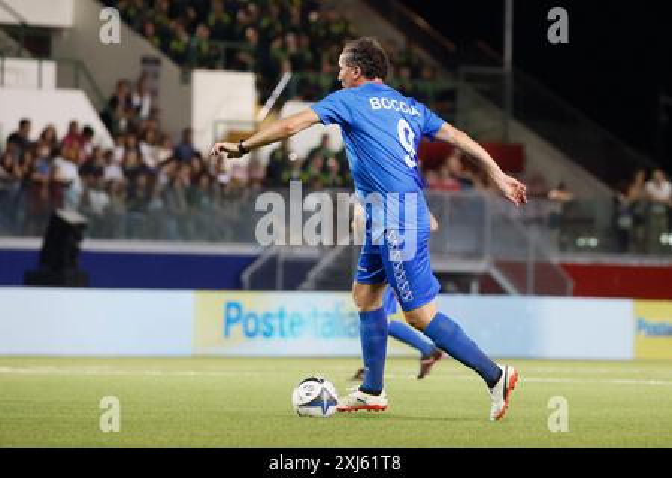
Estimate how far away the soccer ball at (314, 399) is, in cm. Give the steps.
Opposite edges: (291, 396), (338, 397)
Actual span ≈ 32.2 cm
Span in the image = √((338 - 291)² + (397 - 396)²) = 47 px
Focal length ≈ 1510 px
Distance = focal length × actual span / span in the image = 1510 × 32.2 / 47 = 1034.5 cm
